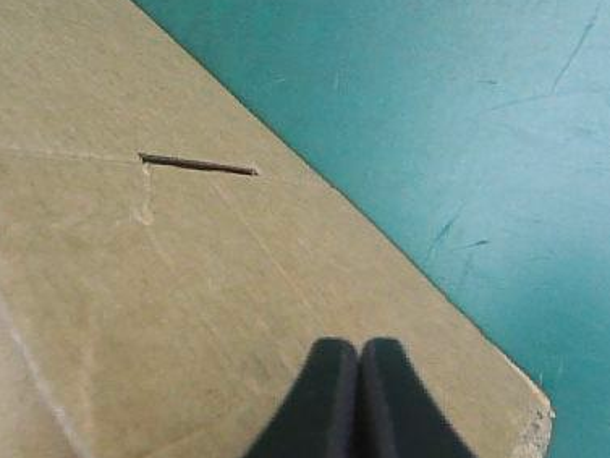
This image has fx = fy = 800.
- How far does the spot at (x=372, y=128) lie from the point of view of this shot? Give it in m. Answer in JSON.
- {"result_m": 0.281}
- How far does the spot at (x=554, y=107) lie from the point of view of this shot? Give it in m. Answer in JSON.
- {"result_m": 0.262}
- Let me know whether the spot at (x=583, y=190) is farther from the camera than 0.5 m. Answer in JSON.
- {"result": false}
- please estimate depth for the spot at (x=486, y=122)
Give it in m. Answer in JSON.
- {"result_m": 0.269}
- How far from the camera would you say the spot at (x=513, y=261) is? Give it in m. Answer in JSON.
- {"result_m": 0.264}
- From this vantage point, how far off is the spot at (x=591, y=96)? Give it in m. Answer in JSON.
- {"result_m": 0.259}
